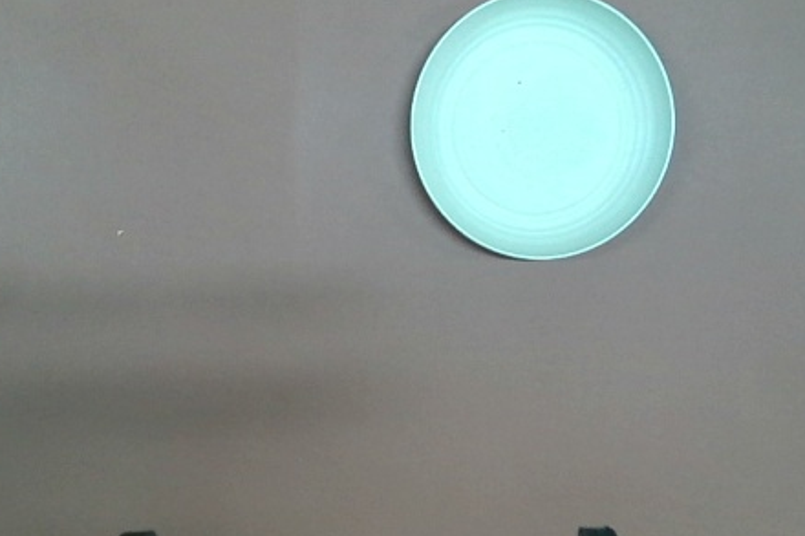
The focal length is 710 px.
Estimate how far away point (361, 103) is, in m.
0.613
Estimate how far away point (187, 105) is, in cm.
60.8
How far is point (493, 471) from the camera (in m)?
0.659
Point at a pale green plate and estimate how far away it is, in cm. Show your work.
Location: (544, 117)
Endpoints: (412, 124), (674, 124)
Size in the image = 674 − 412 = 262 px
Real size ≈ 22.6 cm
Distance from the camera = focal length × real size / size in the image = 710 × 22.6 / 262 = 61.2 cm
